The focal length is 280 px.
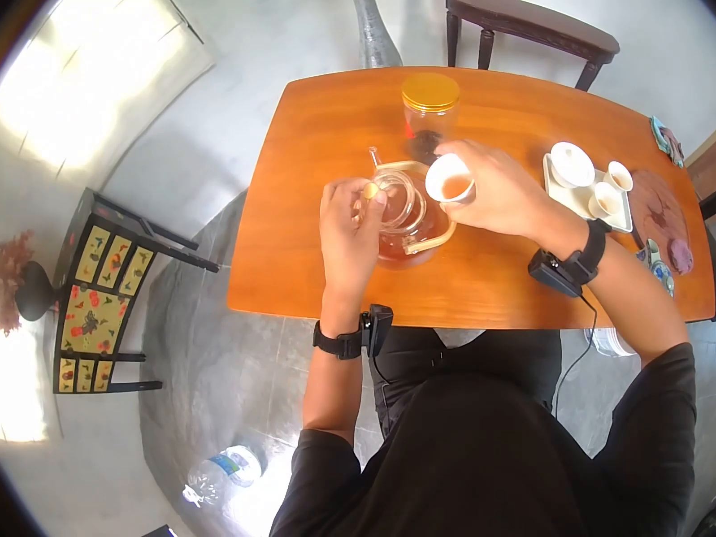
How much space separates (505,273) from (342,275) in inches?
10.19

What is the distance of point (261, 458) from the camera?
3.595 feet

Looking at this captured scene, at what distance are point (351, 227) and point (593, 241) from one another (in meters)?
0.25

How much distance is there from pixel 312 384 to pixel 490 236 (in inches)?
13.43

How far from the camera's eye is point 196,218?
142.6 centimetres

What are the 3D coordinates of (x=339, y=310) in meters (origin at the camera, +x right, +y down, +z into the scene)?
(-0.020, 0.045, 0.299)

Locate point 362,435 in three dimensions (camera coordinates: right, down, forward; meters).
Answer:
(0.005, 0.740, 1.063)

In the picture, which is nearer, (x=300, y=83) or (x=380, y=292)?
(x=380, y=292)

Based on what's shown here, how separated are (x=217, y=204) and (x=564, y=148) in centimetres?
160.2

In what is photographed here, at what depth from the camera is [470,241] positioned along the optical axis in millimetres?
405

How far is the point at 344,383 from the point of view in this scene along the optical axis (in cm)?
32.0

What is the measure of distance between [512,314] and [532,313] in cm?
3.7

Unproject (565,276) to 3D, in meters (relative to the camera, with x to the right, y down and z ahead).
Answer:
(0.224, 0.008, 0.237)

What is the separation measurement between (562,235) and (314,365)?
1.023ft

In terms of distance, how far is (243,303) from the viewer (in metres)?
0.48

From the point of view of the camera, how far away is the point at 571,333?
2.970 ft

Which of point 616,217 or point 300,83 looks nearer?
point 616,217

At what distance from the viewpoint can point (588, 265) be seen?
190 mm

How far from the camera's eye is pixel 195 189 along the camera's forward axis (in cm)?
120.5

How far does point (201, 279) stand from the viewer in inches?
57.24
